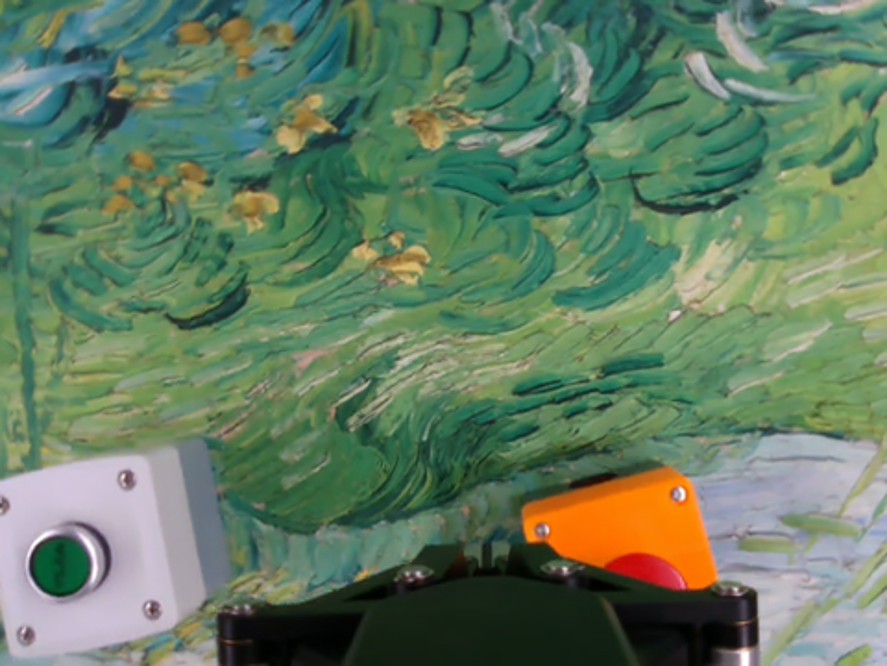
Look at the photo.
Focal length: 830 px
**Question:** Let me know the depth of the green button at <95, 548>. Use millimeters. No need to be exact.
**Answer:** 329

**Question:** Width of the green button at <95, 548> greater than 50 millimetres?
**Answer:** Nope

